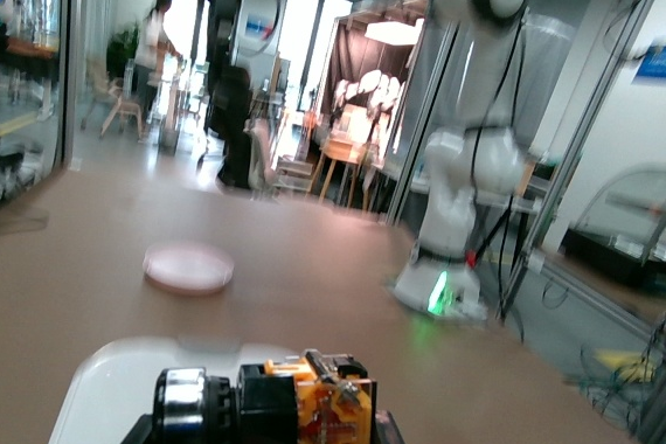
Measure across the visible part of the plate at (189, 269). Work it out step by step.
Physical size ≈ 19.0 cm
Edges: (144, 268), (233, 268)
Size in the image = 233 - 144 = 89 px
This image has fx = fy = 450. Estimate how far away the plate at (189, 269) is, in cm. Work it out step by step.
Distance from the camera = focal length * physical size / size in the image = 450 * 19.0 / 89 = 96.1 cm
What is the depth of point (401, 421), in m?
0.688
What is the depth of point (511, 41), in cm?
81.9
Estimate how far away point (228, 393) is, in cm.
15.7
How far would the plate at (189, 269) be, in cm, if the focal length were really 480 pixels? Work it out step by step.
Distance from the camera = focal length * physical size / size in the image = 480 * 19.0 / 89 = 102.5 cm
